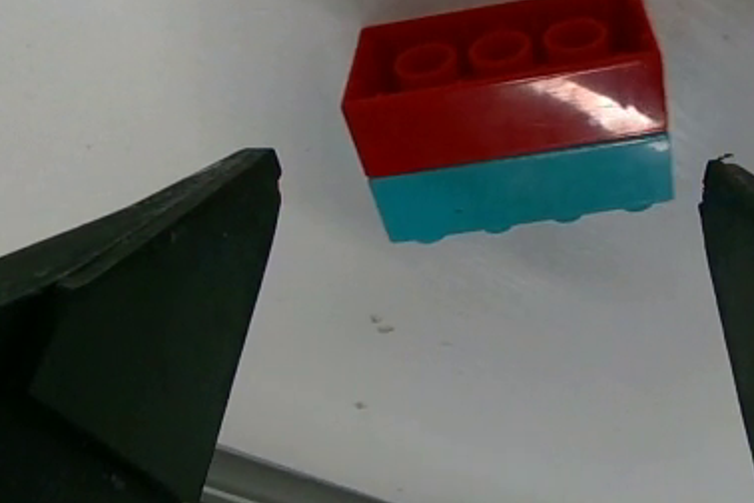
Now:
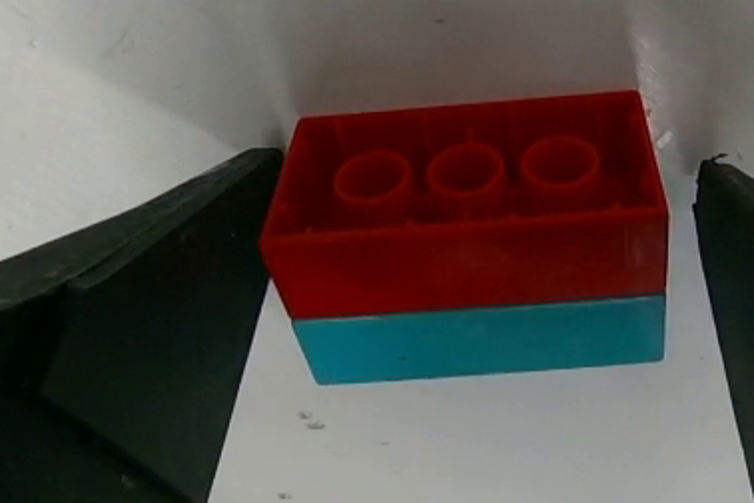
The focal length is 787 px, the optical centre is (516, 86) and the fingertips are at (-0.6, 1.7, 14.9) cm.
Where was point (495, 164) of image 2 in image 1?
[522, 42]
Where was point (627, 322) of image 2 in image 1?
[641, 161]
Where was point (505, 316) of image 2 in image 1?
[537, 159]
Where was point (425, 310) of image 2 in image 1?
[473, 157]
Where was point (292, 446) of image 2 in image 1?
[364, 351]
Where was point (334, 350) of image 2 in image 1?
[403, 206]
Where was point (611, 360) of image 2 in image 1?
[632, 200]
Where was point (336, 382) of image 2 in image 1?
[406, 239]
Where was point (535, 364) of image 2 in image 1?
[565, 205]
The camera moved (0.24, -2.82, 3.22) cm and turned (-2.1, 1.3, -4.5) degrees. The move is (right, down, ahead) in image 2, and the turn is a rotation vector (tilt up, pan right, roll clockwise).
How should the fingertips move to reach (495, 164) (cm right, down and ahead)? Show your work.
Match in image 1: (522, 42)
Lens distortion: small
Corrected for the turn = (522, 42) rotated by (2.1, -1.3, 4.5) degrees = (509, 13)
Shift in y = 13 - 164 = -151 px
Pixels from centre = 13 - 86 = -73 px
Depth = (focal length * move down - pixels from centre * move ahead) / shift = (787 * (-2.82) - (-73) * 3.22) / (-151) = (-2219.34 - (-235.06)) / (-151) = -1984.28 / (-151) = 13.1 cm
Right of the camera = (x - centre x) * depth / focal length = (495 - 516) * 13.1 / 787 = -0.3 cm
Down from the camera = (y - centre y) * depth / focal length = (164 - 86) * 13.1 / 787 = 1.3 cm
From the fingertips = (right, down, depth) - fingertips = (-0.3, 1.3, 13.1) - (-0.6, 1.7, 14.9) = (0.3, -0.4, -1.8) cm
Is that point where the fingertips would close? maybe
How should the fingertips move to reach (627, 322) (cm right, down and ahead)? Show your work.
Match in image 1: (641, 161)
Lens distortion: small
Corrected for the turn = (641, 161) rotated by (2.1, -1.3, 4.5) degrees = (617, 141)
Shift in y = 141 - 322 = -181 px
Pixels from centre = 141 - 86 = 55 px
Depth = (focal length * move down - pixels from centre * move ahead) / shift = (787 * (-2.82) - 55 * 3.22) / (-181) = (-2219.34 - 177.1) / (-181) = -2396.44 / (-181) = 13.2 cm
Right of the camera = (x - centre x) * depth / focal length = (627 - 516) * 13.2 / 787 = 1.9 cm
Down from the camera = (y - centre y) * depth / focal length = (322 - 86) * 13.2 / 787 = 4.0 cm
From the fingertips = (right, down, depth) - fingertips = (1.9, 4.0, 13.2) - (-0.6, 1.7, 14.9) = (2.5, 2.3, -1.7) cm
Is that point where the fingertips would close? maybe
